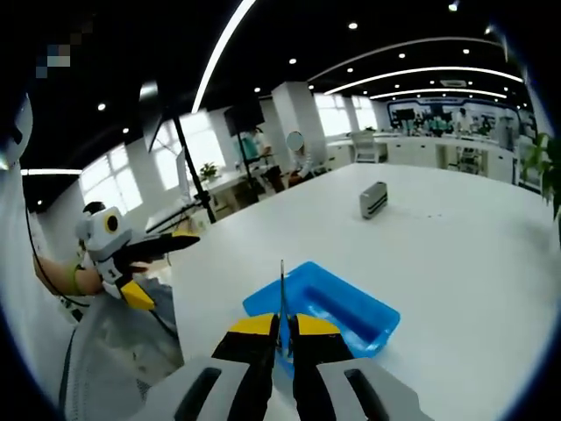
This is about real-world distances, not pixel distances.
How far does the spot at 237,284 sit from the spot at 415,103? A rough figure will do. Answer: 6.8 metres
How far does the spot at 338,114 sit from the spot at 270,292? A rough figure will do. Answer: 6.2 metres
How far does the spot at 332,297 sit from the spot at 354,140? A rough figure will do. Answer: 3.1 metres
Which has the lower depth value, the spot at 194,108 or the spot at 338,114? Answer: the spot at 194,108
